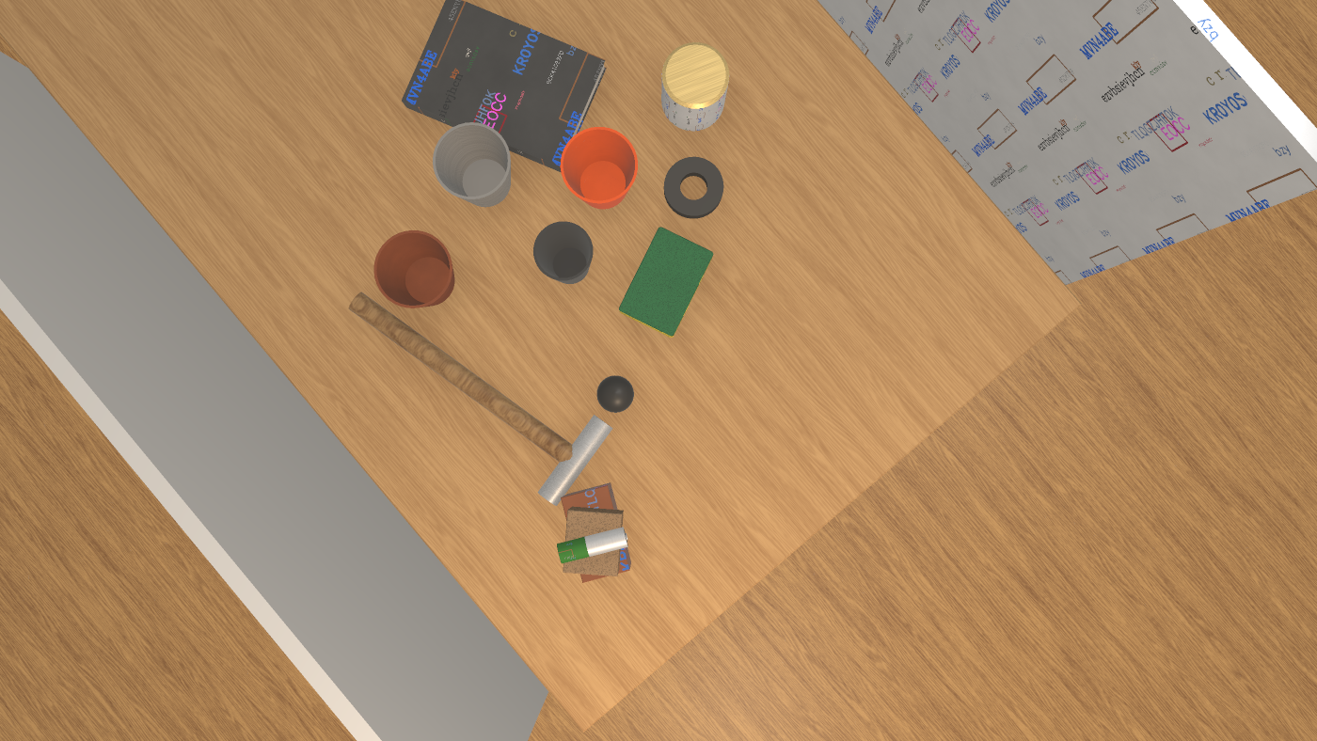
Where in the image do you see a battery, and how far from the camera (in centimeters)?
(592, 544), 129.8 centimeters

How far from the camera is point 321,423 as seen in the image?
2.233m

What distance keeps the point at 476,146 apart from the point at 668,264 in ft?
0.842

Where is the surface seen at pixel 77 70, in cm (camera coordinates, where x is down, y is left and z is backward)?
(-35.5, 68.5, -151.4)

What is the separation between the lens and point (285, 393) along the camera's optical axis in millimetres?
2164

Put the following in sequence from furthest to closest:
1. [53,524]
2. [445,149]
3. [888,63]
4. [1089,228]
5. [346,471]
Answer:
[53,524], [346,471], [888,63], [1089,228], [445,149]

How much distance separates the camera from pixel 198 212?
1.505 m

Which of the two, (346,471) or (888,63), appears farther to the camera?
(346,471)

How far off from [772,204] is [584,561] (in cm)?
48.3

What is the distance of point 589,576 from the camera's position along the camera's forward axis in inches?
54.66

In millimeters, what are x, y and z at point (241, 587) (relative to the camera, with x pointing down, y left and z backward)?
(230, 442, -1361)

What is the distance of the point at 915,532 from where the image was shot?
2278 mm

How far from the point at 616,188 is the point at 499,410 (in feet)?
0.963

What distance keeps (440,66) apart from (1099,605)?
4.946 feet

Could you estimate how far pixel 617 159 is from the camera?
1.483 metres

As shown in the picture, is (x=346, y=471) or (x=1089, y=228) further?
(x=346, y=471)

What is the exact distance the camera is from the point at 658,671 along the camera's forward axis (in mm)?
2263

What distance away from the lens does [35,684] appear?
7.415 ft
